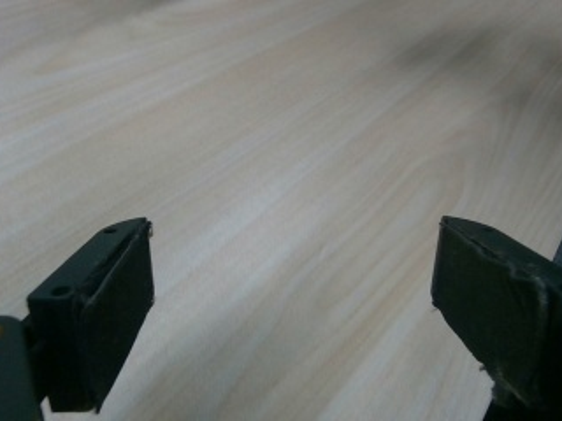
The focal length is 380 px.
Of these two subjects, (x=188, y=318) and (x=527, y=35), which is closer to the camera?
(x=188, y=318)

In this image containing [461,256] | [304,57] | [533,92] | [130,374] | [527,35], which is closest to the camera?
[461,256]

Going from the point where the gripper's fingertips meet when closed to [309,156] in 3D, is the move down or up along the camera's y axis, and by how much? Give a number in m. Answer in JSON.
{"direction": "up", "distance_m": 0.034}

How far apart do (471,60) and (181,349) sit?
0.918 feet

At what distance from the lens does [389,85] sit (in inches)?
9.49

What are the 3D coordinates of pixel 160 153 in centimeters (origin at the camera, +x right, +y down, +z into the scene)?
(-5.4, -2.6, 17.0)

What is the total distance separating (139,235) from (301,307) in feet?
0.258

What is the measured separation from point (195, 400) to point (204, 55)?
183 mm

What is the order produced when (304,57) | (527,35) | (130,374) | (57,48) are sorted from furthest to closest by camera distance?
(527,35), (304,57), (57,48), (130,374)

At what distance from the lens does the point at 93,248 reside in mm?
72

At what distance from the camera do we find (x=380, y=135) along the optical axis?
210mm

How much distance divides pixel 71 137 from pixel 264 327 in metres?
0.118

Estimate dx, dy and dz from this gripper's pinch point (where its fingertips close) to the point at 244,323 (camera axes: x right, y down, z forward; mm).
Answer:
(-17, 32, 20)

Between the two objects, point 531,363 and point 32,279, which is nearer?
point 531,363

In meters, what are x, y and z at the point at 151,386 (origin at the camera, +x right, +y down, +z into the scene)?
(-0.040, 0.054, 0.115)

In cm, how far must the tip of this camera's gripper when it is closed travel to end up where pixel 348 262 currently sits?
5.2

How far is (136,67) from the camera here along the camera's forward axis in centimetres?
20.1

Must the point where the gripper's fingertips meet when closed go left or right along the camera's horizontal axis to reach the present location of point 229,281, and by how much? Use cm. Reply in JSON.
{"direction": "left", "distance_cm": 2.4}

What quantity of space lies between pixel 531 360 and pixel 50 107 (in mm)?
198

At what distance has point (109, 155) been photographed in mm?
163

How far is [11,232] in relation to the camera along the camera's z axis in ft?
0.437

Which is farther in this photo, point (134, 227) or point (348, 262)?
point (348, 262)

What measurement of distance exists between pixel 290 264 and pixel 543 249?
0.126 m

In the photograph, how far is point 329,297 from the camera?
0.481 ft

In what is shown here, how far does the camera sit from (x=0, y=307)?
118 mm

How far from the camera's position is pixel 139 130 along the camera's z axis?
17.6cm

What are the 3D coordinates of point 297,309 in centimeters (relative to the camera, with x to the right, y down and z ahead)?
(0.6, 3.7, 14.1)
